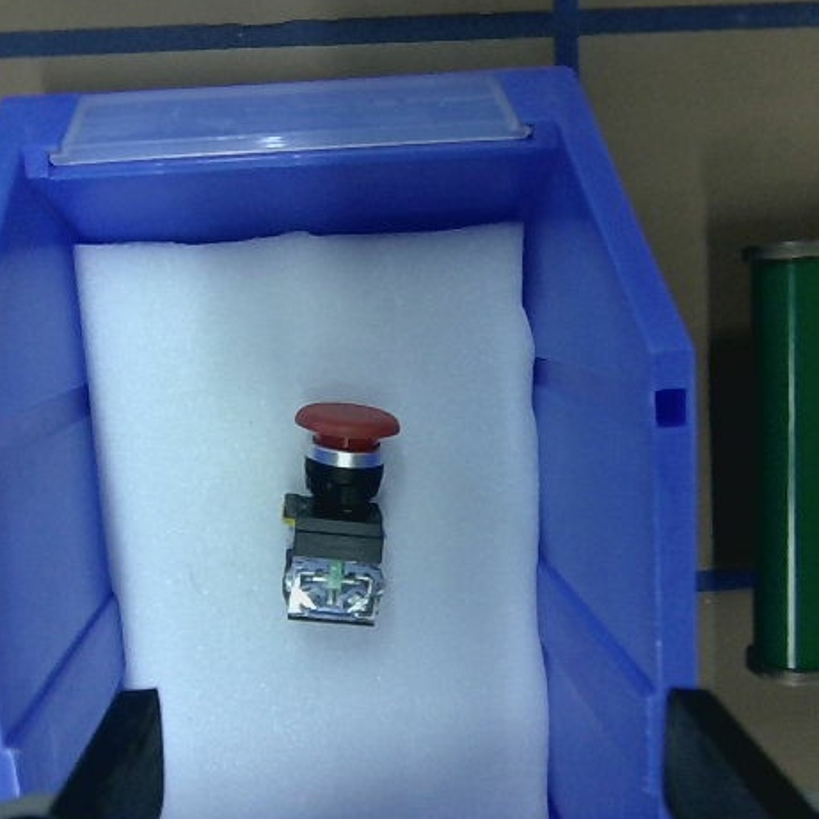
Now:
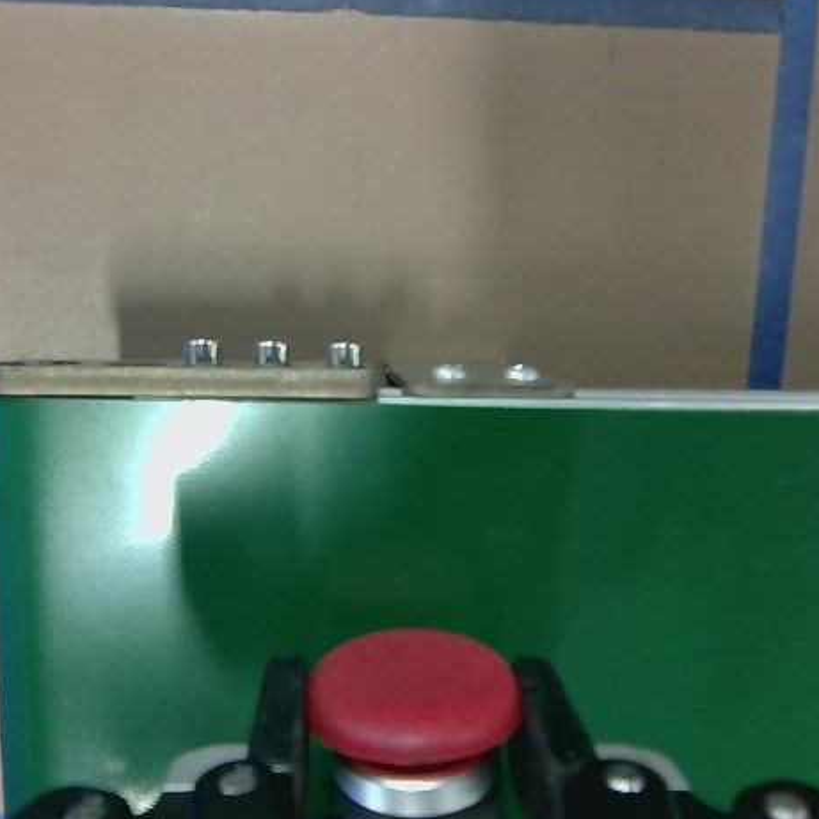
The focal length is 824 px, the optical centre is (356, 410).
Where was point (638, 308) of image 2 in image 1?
out of view
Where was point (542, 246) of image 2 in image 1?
out of view
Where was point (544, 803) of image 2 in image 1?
on the gripper
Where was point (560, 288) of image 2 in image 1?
out of view
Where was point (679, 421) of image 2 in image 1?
out of view
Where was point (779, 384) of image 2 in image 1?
out of view
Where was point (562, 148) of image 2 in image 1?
out of view
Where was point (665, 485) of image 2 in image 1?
out of view
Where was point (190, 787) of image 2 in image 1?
on the gripper
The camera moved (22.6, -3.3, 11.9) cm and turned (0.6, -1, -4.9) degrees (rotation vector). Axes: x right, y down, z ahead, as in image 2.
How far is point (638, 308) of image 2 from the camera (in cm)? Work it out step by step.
Match in image 1: out of view, so can't triangulate
Depth ≈ 22.9 cm
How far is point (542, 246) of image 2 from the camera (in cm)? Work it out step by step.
Match in image 1: out of view, so can't triangulate
Depth ≈ 22.7 cm
